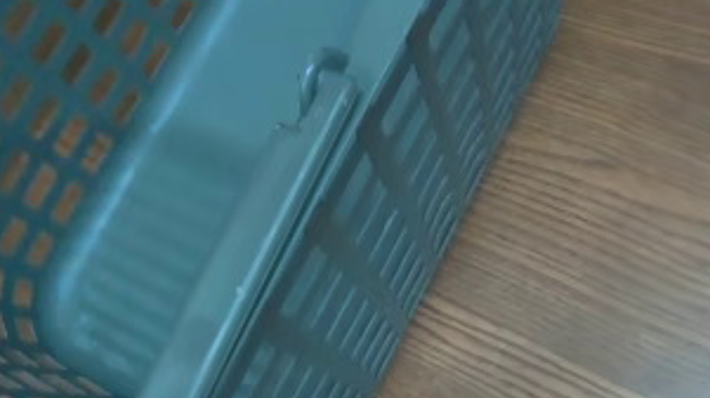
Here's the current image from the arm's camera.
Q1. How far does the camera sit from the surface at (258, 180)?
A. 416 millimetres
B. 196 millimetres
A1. B

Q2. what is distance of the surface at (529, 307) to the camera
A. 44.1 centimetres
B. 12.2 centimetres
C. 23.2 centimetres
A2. A

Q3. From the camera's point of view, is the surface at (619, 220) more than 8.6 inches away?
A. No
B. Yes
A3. B

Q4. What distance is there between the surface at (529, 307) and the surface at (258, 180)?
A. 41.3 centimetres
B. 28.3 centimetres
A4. B

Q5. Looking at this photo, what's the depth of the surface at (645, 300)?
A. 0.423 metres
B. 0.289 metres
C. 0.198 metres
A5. A

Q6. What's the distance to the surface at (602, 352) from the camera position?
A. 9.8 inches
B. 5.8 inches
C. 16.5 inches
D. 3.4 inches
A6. C

